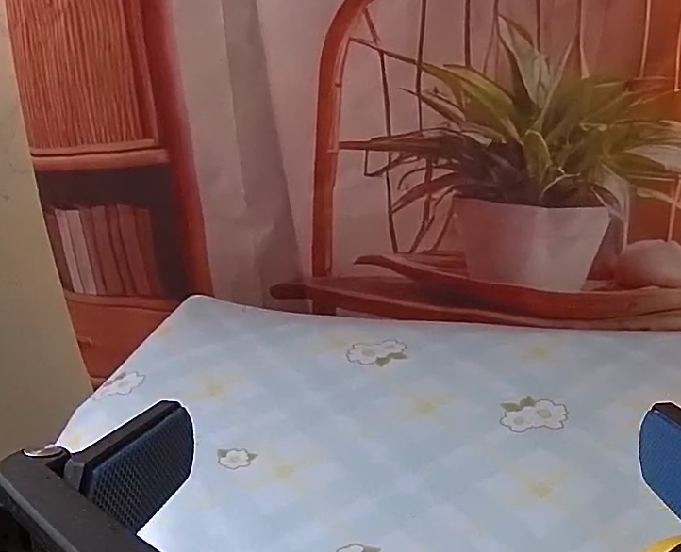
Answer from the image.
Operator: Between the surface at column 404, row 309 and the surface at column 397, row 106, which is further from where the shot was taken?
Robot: the surface at column 404, row 309
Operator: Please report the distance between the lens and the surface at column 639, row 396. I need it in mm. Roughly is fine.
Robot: 460 mm
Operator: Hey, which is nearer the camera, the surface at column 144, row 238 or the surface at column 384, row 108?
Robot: the surface at column 384, row 108
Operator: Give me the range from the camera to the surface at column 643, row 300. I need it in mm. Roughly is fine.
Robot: 623 mm
